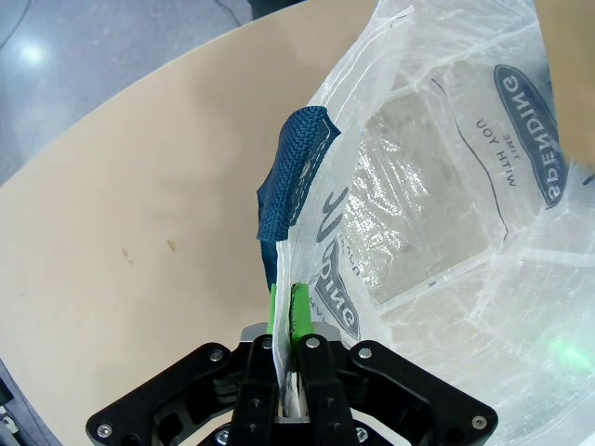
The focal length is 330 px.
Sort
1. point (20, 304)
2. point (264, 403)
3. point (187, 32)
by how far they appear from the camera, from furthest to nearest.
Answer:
point (187, 32) → point (20, 304) → point (264, 403)

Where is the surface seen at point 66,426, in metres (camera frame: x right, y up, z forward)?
(-0.349, -0.274, 0.348)

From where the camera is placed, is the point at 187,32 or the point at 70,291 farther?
the point at 187,32

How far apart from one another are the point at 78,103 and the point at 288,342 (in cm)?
144.6

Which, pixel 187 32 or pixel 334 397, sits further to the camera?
pixel 187 32

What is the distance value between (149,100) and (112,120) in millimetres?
50

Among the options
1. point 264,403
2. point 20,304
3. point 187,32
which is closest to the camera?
point 264,403

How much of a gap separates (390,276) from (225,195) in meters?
0.214

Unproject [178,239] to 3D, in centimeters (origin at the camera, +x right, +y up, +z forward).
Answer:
(-14.1, 0.0, 35.7)

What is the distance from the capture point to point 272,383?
3.66 inches

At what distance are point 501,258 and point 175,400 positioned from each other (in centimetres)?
41.8

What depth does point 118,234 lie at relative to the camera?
0.348m

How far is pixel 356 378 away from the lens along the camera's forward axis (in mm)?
105

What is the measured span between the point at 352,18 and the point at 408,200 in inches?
9.49

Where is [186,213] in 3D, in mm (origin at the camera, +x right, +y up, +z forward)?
(-130, 29, 356)

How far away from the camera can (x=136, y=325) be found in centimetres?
35.8

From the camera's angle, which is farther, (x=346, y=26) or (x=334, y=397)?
(x=346, y=26)

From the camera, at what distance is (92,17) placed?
1030 mm

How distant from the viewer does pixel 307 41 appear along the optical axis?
35.2 cm

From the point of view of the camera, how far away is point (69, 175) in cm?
33.1

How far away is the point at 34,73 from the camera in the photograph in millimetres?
1010

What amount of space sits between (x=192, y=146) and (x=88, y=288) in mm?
214

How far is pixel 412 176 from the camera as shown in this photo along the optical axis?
38.5 centimetres
